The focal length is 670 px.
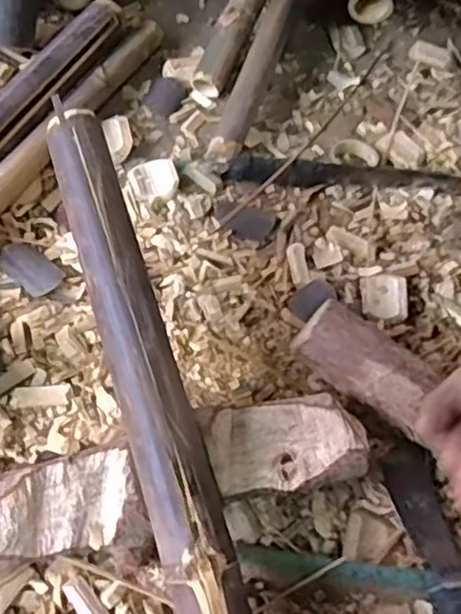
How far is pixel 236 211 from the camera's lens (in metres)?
0.726

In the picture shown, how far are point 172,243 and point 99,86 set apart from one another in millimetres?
206

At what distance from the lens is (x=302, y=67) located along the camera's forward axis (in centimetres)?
83.5

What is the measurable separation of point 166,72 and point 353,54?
242mm

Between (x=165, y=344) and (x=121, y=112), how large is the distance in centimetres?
34.9

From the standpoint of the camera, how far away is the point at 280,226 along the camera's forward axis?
2.378 feet

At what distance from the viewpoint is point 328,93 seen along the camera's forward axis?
82.6 centimetres

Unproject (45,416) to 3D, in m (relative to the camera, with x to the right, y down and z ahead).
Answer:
(-0.170, 0.100, 0.603)

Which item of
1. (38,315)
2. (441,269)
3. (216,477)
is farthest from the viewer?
(441,269)

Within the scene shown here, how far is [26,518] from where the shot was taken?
509 mm

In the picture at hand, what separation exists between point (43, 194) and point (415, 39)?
0.531m

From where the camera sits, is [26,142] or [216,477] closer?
[216,477]

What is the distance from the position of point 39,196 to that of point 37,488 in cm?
32.5

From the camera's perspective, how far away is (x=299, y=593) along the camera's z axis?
1.886 feet

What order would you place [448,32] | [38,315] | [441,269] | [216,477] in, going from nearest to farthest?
[216,477] → [38,315] → [441,269] → [448,32]

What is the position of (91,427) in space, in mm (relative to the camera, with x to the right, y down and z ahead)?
(-127, 109, 607)

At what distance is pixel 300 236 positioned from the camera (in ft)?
2.374

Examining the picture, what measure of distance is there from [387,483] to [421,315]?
0.173 meters

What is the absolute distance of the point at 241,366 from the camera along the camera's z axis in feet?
2.152

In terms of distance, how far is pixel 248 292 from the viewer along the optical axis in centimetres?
68.8

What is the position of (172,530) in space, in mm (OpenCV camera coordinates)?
(-44, 162, 499)
